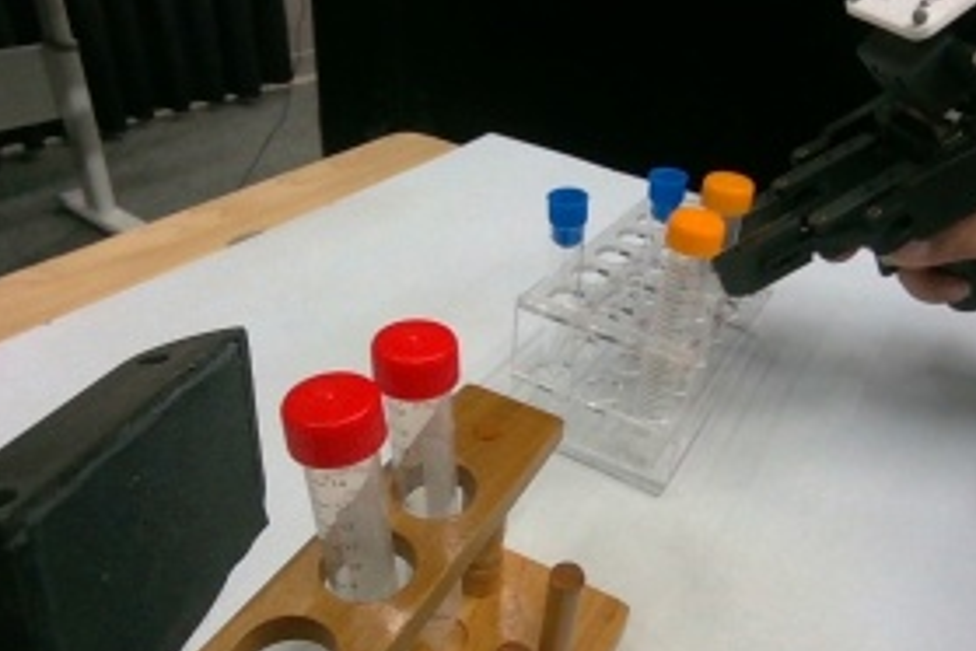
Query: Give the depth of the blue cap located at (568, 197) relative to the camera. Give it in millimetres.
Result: It's about 299 mm away.
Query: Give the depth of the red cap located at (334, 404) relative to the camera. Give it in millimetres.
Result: It's about 159 mm away.
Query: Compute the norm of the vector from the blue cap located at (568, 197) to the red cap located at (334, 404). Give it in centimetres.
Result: 16.4 cm or so.
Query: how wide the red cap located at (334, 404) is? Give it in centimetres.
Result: 2.0 cm wide.
